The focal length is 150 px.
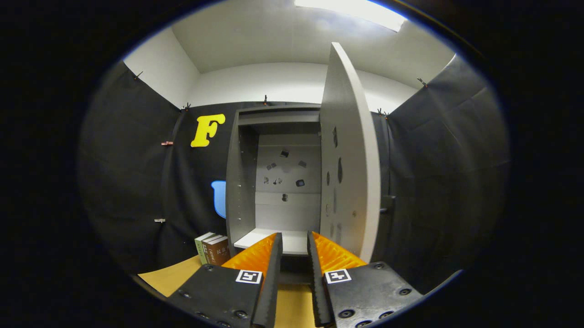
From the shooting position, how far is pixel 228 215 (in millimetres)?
491

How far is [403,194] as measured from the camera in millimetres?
925

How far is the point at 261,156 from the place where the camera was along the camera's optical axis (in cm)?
84.5

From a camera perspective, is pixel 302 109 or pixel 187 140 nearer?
pixel 302 109

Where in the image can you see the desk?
[173,275]

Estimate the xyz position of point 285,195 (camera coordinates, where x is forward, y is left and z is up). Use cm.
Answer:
(79.4, 5.4, -15.6)

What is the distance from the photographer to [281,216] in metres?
0.776

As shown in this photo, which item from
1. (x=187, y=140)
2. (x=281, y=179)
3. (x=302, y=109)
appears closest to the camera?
(x=302, y=109)

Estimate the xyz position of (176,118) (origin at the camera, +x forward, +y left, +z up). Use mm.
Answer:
(1046, 1176, 585)

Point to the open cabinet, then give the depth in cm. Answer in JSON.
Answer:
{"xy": [283, 182], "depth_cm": 80.7}

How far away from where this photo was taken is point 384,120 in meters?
1.153

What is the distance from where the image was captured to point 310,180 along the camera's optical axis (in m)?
0.794

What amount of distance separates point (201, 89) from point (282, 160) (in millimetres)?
1563

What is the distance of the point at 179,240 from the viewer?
82.6 centimetres

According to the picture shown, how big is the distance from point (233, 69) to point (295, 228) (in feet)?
6.703

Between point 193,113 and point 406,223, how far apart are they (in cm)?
212.5

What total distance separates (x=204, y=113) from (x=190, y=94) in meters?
0.763

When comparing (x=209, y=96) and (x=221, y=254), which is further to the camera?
(x=209, y=96)

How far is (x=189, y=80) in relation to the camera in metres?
1.223
